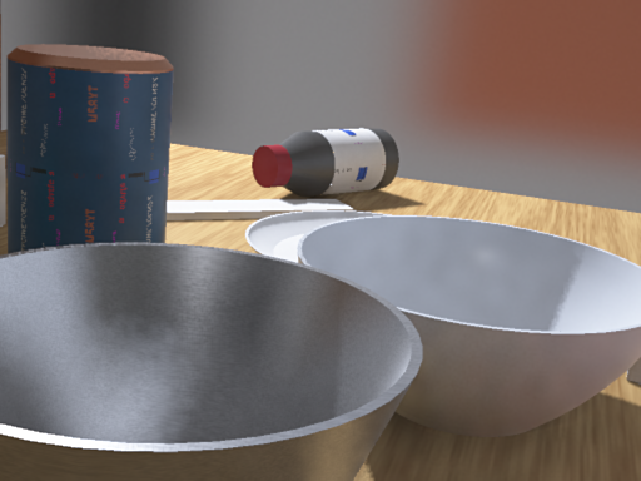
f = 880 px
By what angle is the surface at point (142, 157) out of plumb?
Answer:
Roughly 0°.
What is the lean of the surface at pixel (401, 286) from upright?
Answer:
Roughly 35°.
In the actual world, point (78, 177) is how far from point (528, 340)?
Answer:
Roughly 8.4 inches.
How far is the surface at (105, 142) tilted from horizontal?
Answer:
Roughly 90°.
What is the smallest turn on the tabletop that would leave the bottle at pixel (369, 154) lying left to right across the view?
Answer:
Roughly 41°.
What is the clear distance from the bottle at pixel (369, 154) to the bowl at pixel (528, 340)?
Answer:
Roughly 9.2 inches.
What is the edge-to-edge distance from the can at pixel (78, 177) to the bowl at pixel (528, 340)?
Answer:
Roughly 3.6 inches.
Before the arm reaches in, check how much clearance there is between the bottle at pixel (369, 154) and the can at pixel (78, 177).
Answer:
Roughly 6.7 inches.
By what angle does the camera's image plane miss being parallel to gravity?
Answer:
Roughly 16°.
